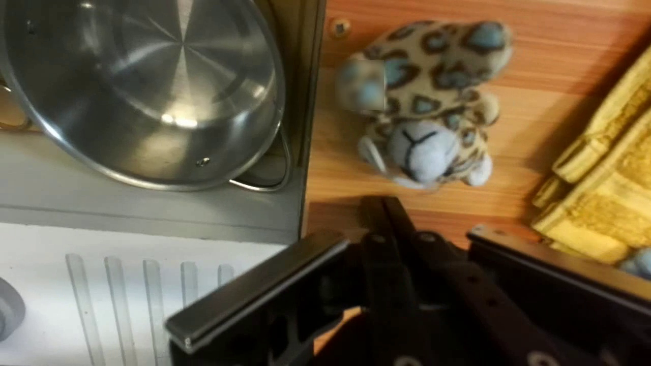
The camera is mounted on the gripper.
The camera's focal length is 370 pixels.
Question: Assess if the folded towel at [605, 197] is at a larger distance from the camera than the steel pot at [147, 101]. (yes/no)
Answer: No

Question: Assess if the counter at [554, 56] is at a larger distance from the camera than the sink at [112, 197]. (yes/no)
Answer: No

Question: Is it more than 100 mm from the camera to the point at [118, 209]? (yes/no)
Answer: Yes

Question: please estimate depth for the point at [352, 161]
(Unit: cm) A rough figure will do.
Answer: Roughly 16 cm

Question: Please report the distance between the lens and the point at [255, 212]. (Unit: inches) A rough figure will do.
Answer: Roughly 8 in

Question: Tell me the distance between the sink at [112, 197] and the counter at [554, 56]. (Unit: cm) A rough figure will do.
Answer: Roughly 21 cm

